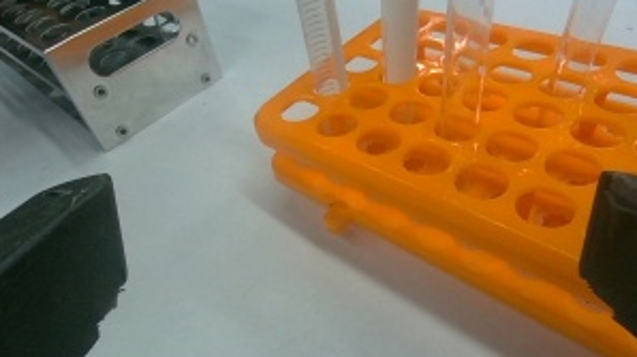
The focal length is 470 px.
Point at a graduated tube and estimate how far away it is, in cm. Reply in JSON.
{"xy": [396, 35], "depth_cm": 19.9}
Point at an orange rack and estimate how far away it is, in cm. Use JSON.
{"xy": [479, 199], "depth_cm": 15.6}
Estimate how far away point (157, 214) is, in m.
0.253
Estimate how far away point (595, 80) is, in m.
0.192
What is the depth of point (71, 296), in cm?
7.2
